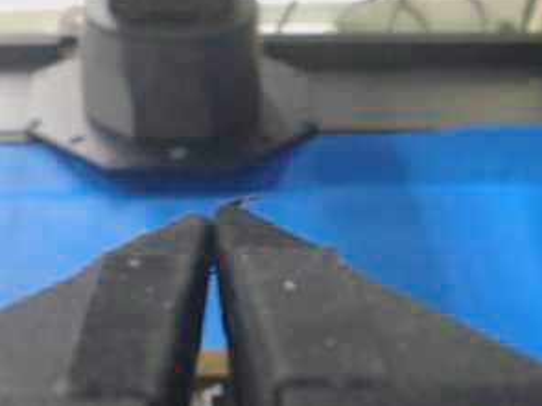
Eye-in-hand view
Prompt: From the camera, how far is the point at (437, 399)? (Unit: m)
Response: 0.090 metres.

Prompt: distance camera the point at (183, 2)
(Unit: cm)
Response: 76.9 centimetres.

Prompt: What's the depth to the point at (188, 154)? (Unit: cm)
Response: 76.8 centimetres.

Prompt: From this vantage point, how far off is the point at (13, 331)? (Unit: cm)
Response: 10.3 centimetres.

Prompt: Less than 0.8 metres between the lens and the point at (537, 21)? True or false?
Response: False.

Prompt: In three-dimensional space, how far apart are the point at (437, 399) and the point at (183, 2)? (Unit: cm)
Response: 69.8 centimetres.

